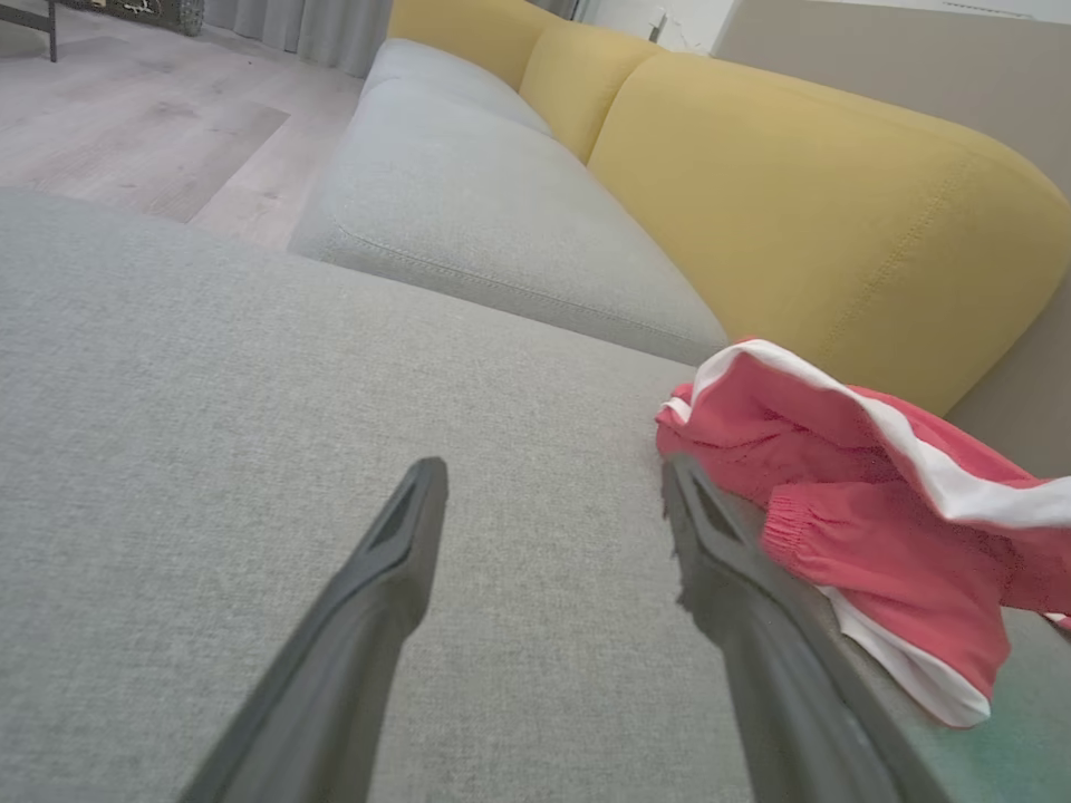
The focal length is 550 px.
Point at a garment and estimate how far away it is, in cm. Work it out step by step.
Pixel: (914, 525)
Edge pixels: (839, 623), (995, 453)
Size in the image = √((995 − 839)² + (623 − 453)²) = 231 px
Physical size ≈ 11.0 cm
Depth = focal length × physical size ÷ size in the image = 550 × 11.0 ÷ 231 = 26.2 cm
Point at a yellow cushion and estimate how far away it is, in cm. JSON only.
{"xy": [865, 232], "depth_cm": 64.4}
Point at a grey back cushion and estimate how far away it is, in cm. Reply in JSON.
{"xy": [457, 207], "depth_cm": 63.9}
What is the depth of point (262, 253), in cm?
36.9
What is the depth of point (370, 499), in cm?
22.2
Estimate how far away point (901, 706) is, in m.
0.245
